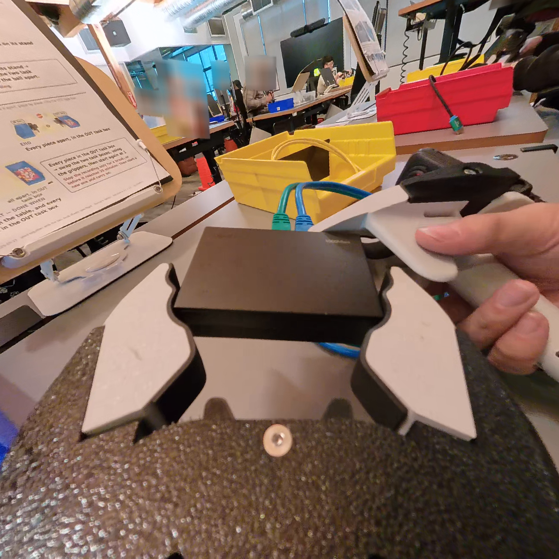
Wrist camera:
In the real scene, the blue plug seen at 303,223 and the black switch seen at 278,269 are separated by 0.05 meters, point to point.
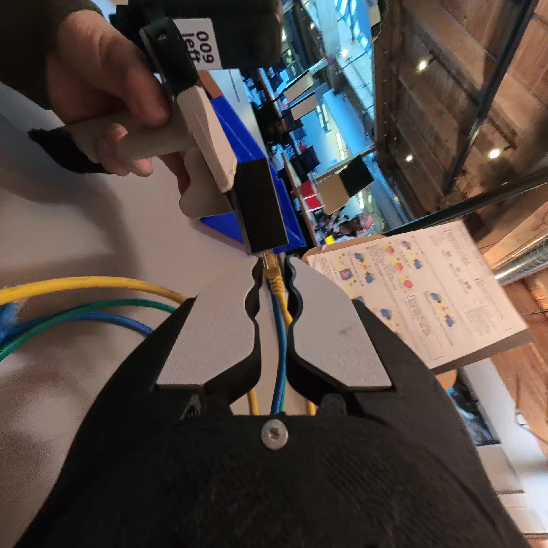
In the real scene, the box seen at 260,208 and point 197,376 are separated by 0.10 meters, point to point.
